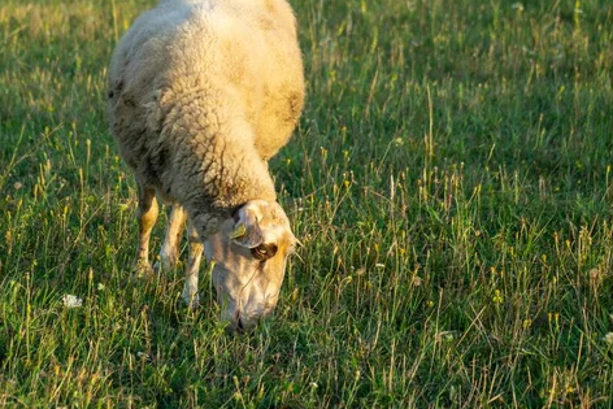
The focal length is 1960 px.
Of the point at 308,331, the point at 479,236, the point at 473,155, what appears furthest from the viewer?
the point at 473,155

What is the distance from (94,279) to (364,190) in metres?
2.56

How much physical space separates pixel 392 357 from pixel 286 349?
0.78m

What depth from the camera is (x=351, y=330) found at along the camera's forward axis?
28.2 ft

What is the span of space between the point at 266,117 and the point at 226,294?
2.05 m

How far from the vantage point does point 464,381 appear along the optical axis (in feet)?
25.3

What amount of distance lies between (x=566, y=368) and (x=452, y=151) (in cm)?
494

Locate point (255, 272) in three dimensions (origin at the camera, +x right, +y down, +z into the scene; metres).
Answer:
(-0.22, 0.29, 8.41)

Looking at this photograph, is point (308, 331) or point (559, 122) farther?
point (559, 122)

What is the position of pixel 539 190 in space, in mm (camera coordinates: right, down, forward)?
(1315, -81, 11086)

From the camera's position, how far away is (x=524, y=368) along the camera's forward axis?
7.94 metres

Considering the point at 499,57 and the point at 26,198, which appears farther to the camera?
the point at 499,57

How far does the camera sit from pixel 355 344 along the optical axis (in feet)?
26.7

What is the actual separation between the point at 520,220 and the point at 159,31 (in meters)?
2.33

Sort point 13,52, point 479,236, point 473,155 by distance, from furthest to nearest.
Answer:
point 13,52 → point 473,155 → point 479,236

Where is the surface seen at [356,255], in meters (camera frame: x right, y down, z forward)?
(0.25, 0.25, 9.64)

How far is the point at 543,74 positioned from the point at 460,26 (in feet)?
8.17

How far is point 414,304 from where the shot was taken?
892 cm

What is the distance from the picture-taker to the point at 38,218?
398 inches

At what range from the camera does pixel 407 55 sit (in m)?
16.6

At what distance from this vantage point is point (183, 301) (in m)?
8.98

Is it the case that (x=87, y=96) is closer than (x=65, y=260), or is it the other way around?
(x=65, y=260)

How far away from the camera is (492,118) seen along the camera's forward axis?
13.5 m
